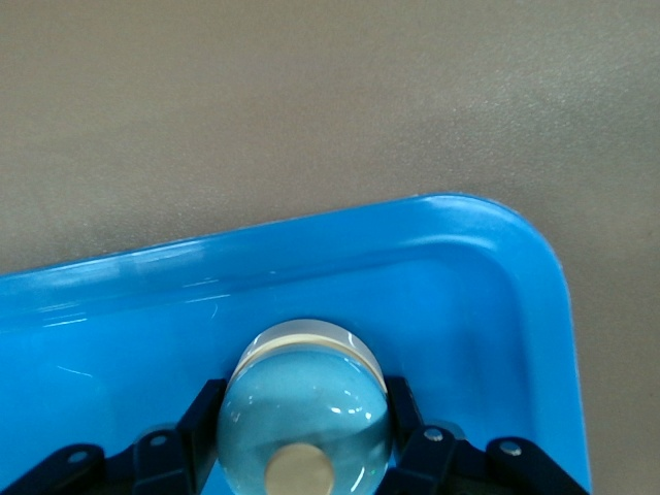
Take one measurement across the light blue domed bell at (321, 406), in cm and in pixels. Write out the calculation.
True size ~ 5.3 cm
Opposite edges: (221, 406), (388, 406)
Size in pixels = 388 - 221 = 167 px
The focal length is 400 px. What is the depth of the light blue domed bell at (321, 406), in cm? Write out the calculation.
Distance from the camera = focal length * true size / size in pixels = 400 * 5.3 / 167 = 12.7 cm
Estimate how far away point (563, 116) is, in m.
0.14
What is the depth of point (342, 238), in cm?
11.5
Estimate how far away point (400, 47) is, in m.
0.14
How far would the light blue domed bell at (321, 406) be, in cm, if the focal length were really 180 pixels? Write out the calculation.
Distance from the camera = focal length * true size / size in pixels = 180 * 5.3 / 167 = 5.7 cm
